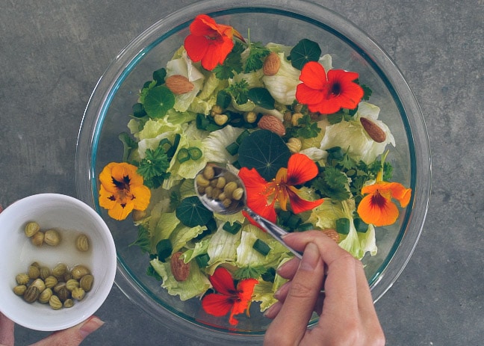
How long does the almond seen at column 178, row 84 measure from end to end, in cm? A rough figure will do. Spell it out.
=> two centimetres
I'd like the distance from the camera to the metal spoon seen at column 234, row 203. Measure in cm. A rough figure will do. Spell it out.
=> fifty-six centimetres
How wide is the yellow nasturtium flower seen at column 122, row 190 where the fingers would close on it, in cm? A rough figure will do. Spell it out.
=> four centimetres
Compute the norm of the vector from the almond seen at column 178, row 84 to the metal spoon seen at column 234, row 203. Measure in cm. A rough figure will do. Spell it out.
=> ten centimetres
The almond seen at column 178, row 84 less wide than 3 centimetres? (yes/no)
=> yes
